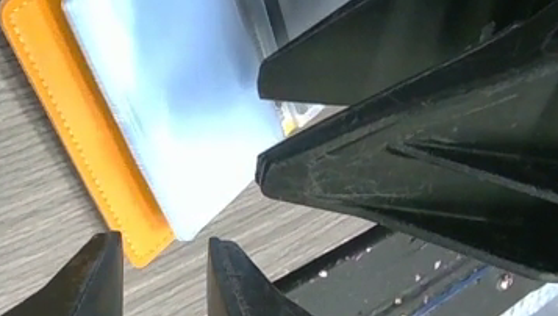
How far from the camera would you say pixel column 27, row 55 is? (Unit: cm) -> 17.5 cm
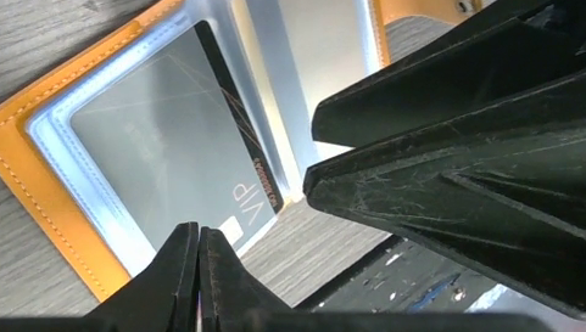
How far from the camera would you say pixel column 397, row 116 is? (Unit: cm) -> 16.6 cm
